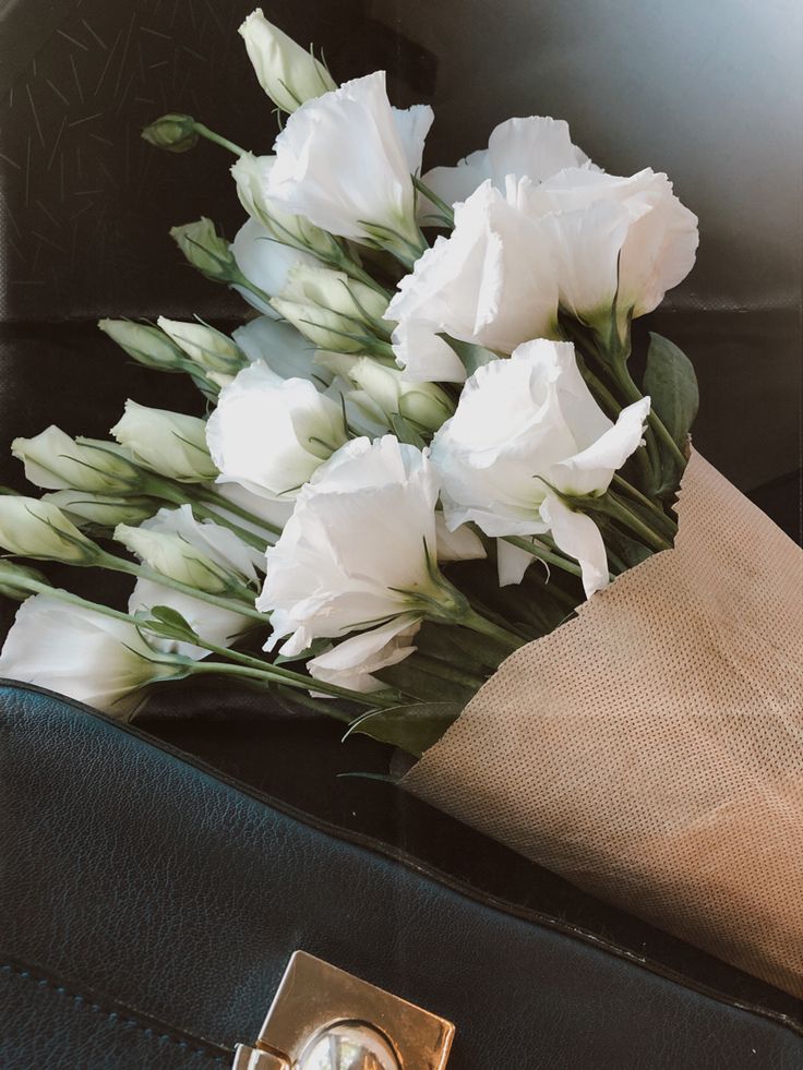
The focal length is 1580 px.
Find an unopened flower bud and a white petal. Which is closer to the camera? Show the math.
Unopened flower bud: at (75, 464), depth ≈ 48.7 cm
White petal: at (578, 541), depth ≈ 42.5 cm
Compare the depths: 42.5 < 48.7
Answer: white petal
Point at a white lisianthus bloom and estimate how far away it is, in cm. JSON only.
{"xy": [532, 455], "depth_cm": 42.0}
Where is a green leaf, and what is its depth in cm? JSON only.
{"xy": [408, 724], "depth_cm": 47.2}
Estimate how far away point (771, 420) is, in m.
0.61
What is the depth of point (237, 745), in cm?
56.4
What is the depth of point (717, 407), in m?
0.61
